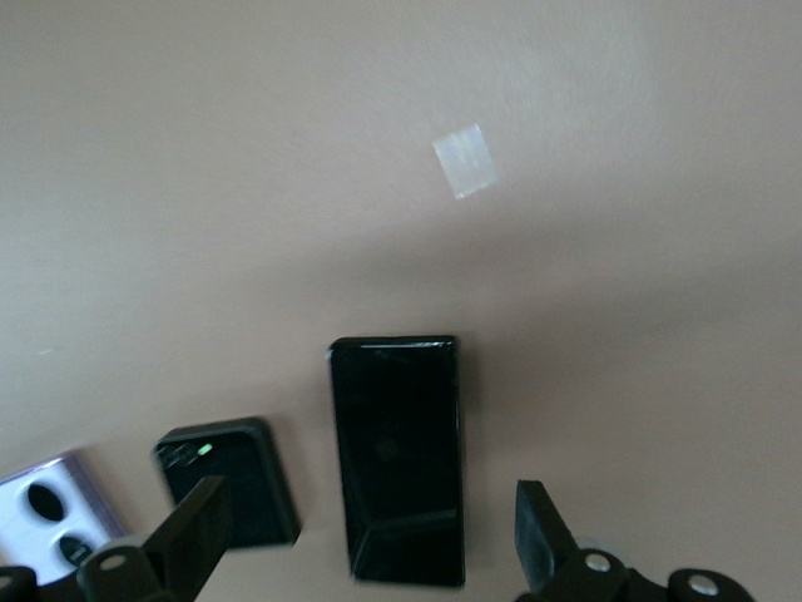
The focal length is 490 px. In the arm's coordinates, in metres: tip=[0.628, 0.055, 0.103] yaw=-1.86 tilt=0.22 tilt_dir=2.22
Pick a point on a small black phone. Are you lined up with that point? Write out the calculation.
Small black phone: pixel (394, 383)
Spot straight below the gripper: (410, 373)
Error right in the picture: about -0.008 m
Error up in the picture: about -0.007 m
Picture right, in the arm's axes = (cos(yaw), sin(yaw)) = (cos(-1.86), sin(-1.86)) = (-0.285, -0.958)
Picture up, in the arm's axes = (-sin(yaw), cos(yaw)) = (0.958, -0.285)
Move = error right * picture right + error up * picture up = -0.008 * (-0.285, -0.958) + (-0.007) * (0.958, -0.285) = (-0.004, 0.010) m
New position = tip + move = (0.628, 0.055) + (-0.004, 0.010) = (0.624, 0.065) m
Length of the move = sqrt((-0.004)^2 + 0.010^2) = 0.011 m
Lined up (within 0.02 m)? 0.011 < 0.02, so yes
